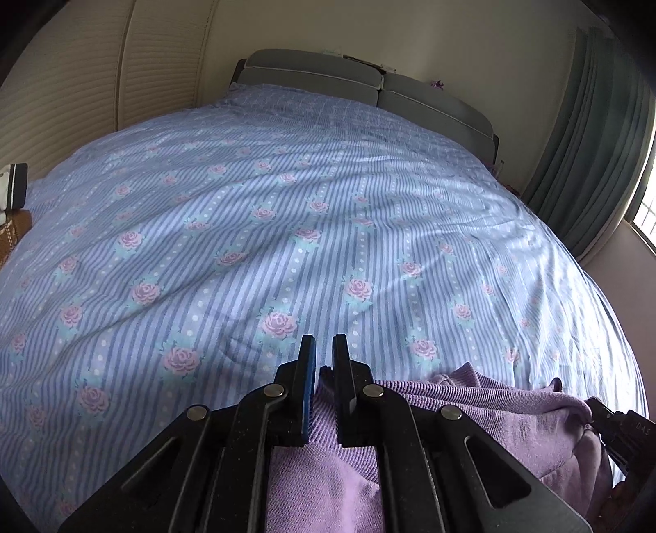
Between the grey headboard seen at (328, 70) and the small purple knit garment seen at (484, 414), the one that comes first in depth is the small purple knit garment.
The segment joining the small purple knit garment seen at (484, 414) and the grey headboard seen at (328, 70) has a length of 173.0 cm.
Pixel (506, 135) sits 141.3 cm from the camera.
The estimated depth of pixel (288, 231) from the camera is 21.6 cm.
